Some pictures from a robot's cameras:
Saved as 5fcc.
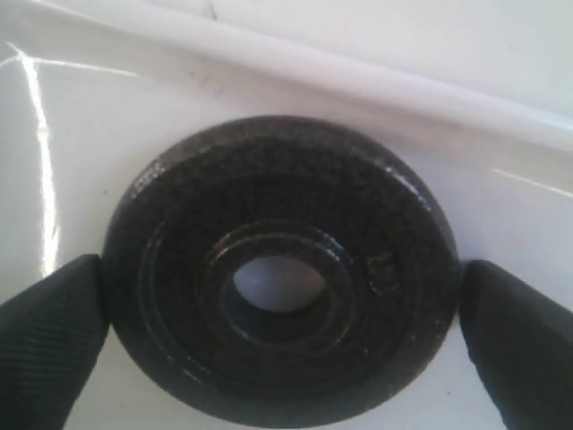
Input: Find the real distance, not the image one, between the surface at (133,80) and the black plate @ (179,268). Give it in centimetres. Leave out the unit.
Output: 4.8
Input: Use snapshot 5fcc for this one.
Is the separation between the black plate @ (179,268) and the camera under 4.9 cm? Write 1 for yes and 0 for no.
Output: 0
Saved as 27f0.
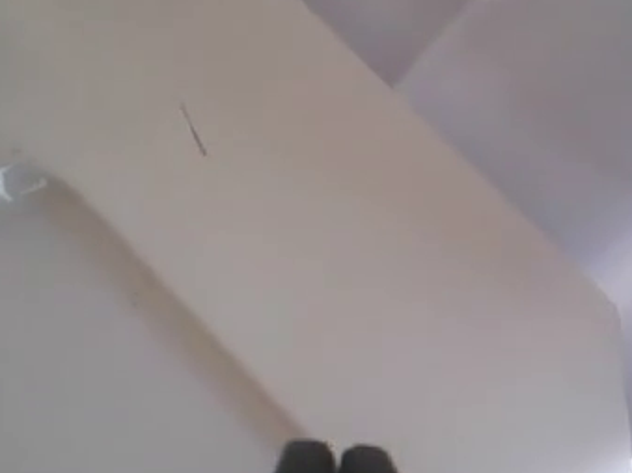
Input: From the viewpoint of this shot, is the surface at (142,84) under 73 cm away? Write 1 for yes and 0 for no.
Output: 1
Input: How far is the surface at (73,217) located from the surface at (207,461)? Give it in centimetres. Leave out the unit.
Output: 12.3
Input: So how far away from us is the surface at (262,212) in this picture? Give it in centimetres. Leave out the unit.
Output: 49.7
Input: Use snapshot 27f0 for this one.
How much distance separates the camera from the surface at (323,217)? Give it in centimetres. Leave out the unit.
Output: 53.8
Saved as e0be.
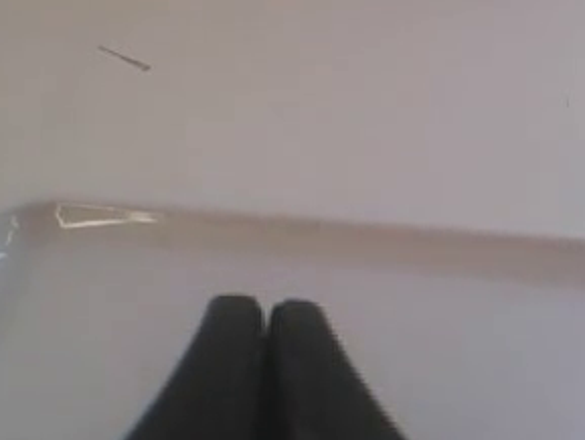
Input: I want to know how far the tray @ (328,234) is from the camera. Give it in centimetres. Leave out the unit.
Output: 39.0
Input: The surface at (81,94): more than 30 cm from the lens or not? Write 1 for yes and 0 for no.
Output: 1
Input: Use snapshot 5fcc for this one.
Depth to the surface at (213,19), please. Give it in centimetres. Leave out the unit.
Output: 10.5
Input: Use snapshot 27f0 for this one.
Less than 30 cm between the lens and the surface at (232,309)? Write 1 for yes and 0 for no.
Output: 0
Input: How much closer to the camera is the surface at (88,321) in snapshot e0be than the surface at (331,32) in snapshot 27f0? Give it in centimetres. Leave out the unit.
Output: 37.6
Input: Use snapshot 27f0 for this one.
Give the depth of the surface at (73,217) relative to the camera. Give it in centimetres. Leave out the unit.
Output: 39.9
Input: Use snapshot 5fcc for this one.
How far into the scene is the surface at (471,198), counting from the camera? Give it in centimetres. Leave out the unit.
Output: 11.7
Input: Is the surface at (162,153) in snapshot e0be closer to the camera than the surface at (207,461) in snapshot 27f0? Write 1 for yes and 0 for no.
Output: 0
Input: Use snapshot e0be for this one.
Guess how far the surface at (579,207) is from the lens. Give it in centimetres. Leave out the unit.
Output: 39.3
